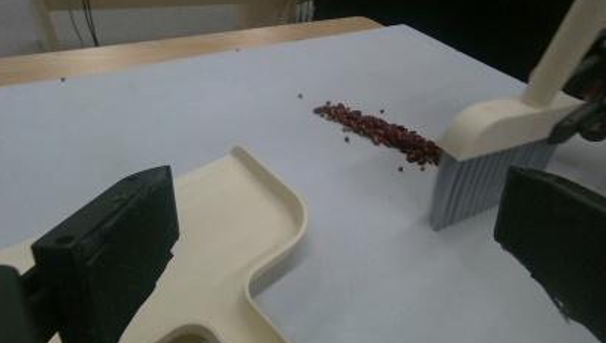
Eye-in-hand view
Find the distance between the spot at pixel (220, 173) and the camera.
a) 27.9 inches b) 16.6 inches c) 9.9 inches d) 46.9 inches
c
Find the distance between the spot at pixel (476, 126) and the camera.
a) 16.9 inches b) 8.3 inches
b
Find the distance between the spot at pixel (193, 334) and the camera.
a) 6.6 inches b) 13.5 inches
a
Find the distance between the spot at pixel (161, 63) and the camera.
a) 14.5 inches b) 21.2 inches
a
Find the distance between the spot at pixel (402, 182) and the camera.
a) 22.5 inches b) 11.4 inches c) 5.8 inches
b
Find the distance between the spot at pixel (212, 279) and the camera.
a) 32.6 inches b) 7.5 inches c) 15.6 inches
b
